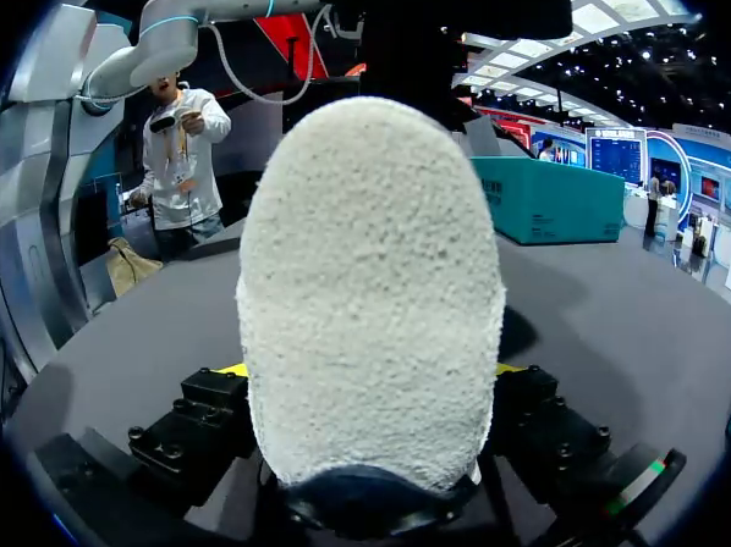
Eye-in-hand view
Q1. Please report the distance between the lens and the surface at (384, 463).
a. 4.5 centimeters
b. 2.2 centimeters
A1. a.

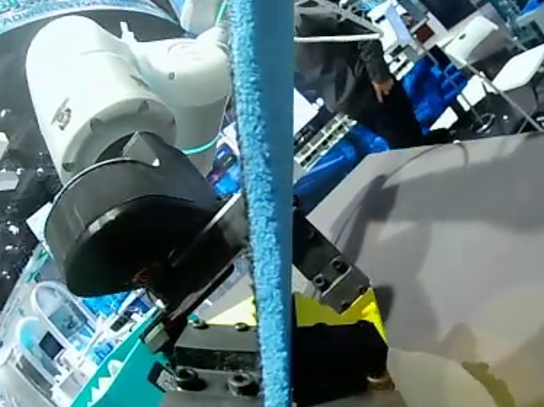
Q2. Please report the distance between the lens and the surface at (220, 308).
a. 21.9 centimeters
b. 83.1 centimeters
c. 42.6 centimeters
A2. b.

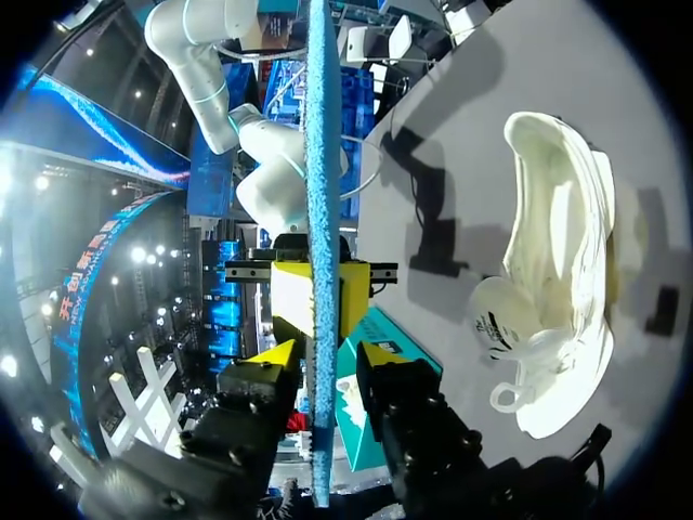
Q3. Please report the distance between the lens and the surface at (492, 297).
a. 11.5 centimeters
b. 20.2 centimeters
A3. a.

